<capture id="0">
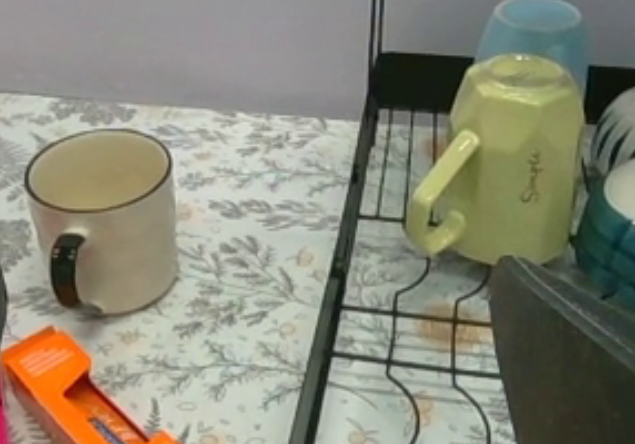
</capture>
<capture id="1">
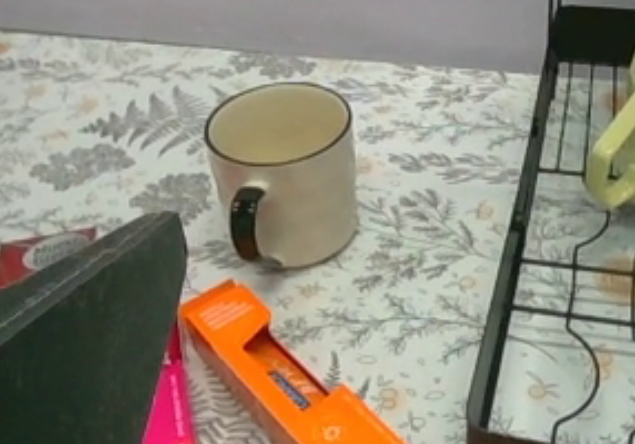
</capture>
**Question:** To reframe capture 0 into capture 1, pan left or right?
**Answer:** left

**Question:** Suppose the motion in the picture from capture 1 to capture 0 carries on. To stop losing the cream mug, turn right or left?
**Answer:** left

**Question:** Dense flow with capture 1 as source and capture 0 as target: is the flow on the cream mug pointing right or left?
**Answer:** left

